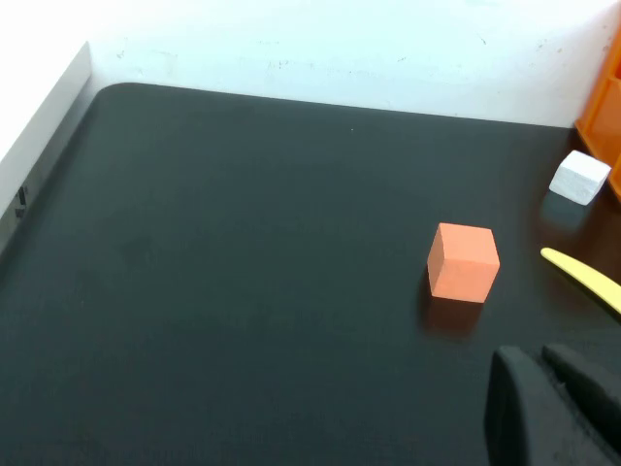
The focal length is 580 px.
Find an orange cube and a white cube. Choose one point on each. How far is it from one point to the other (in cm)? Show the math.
Orange cube: pixel (462, 262), depth ≈ 38.2 cm
White cube: pixel (580, 175), depth ≈ 50.2 cm
Gap in the image plane ≈ 14.9 cm
Depth gap = 50.2 − 38.2 = 12.0 cm
Straight-line distance = √(gap in the image plane² + depth gap²) = √(14.9² + 12.0²) = 19.1 cm
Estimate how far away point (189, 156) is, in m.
0.51
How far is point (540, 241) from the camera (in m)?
0.47
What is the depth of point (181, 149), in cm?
52.1
